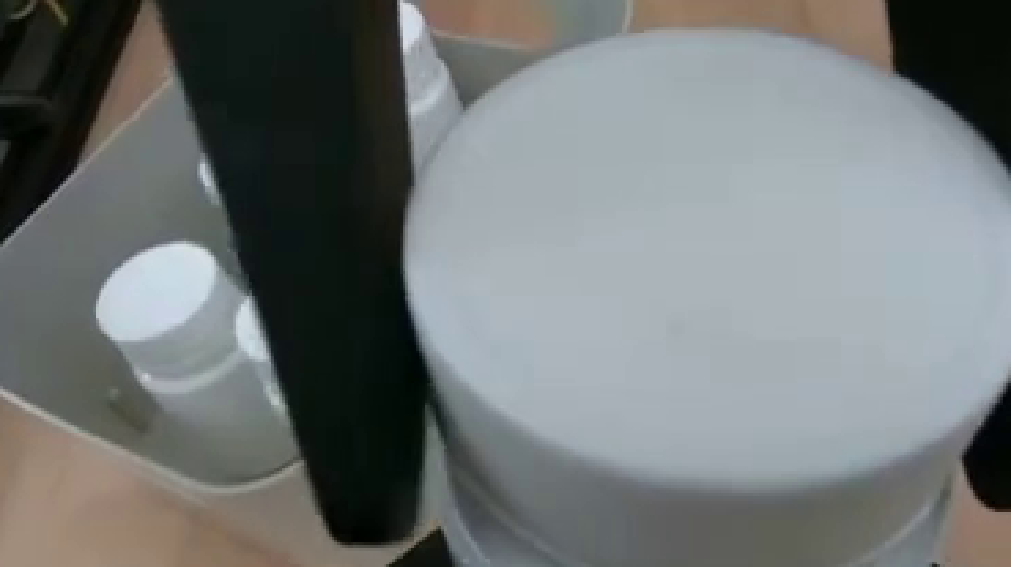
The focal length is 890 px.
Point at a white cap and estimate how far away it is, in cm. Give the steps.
Pixel: (171, 297)
Endpoints: (120, 351), (222, 272)
Apparent size = √((222 − 120)² + (351 − 272)²) = 129 px
True size ≈ 3.4 cm
Depth = focal length × true size ÷ apparent size = 890 × 3.4 ÷ 129 = 23.5 cm
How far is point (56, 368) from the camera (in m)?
0.269
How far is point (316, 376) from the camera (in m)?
0.061
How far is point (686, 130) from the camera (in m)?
0.058
